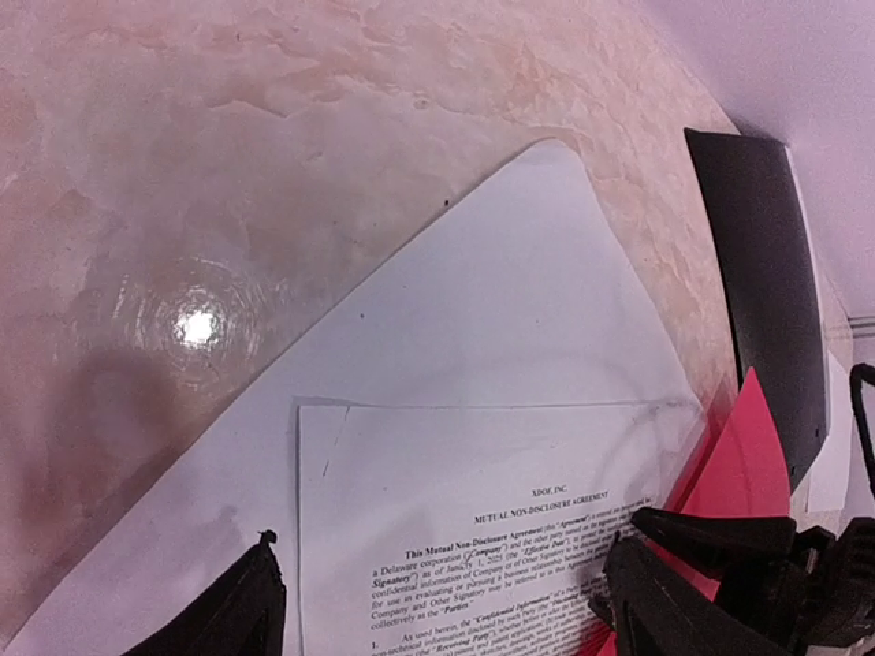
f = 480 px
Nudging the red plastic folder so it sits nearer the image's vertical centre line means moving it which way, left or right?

Left.

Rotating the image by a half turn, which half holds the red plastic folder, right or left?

Left.

